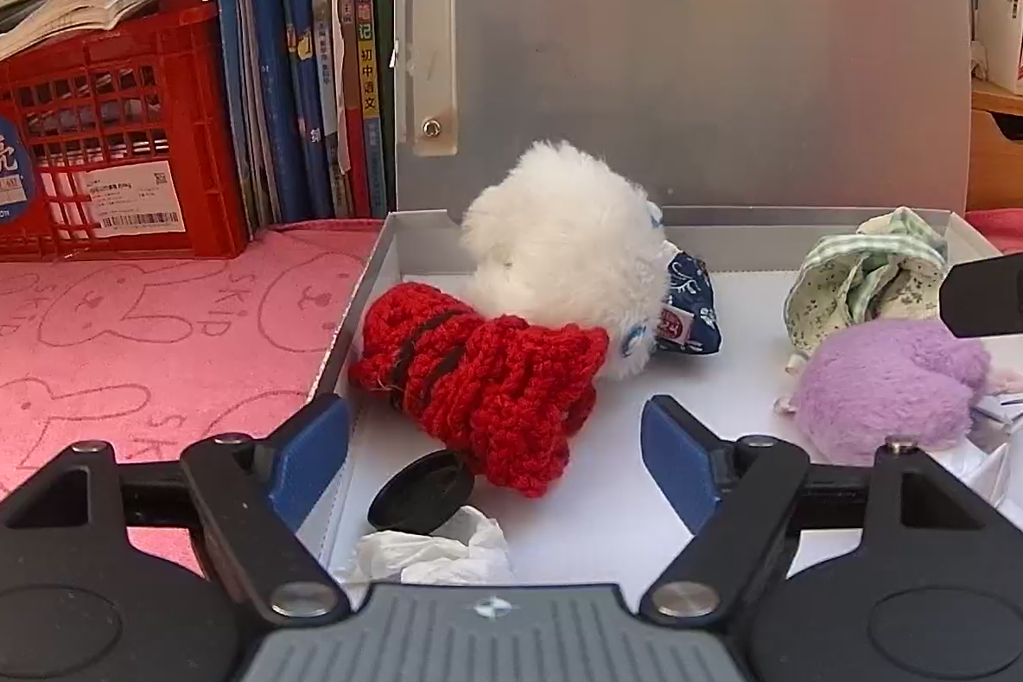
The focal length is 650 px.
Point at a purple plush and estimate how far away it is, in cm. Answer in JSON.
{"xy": [885, 388], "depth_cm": 17.1}
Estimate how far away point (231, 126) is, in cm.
31.5
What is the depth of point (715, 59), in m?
0.300
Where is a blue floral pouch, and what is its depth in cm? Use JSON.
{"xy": [690, 306], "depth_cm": 23.8}
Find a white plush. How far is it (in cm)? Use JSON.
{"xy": [567, 240], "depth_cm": 21.3}
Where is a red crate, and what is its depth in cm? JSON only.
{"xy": [38, 154], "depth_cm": 31.1}
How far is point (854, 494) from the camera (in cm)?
8.2
